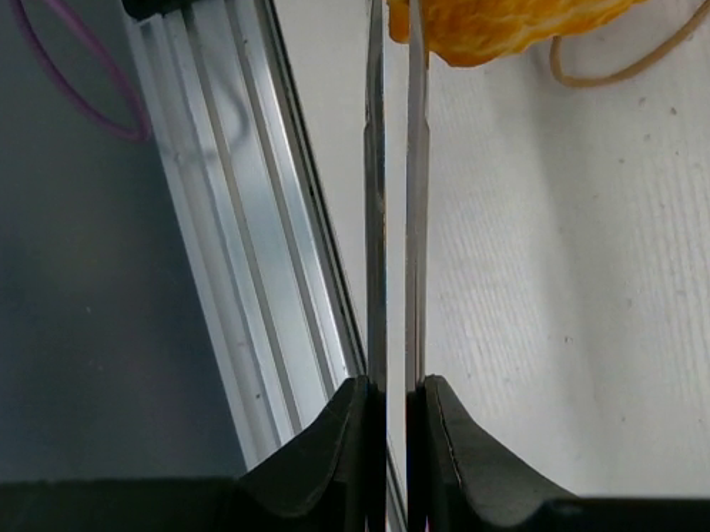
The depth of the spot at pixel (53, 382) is 42 cm.
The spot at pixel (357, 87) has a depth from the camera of 32 cm.
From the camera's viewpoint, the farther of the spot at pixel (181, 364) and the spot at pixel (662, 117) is the spot at pixel (181, 364).
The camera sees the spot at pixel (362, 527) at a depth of 9 cm.
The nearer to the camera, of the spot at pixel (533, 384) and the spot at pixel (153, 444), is the spot at pixel (533, 384).
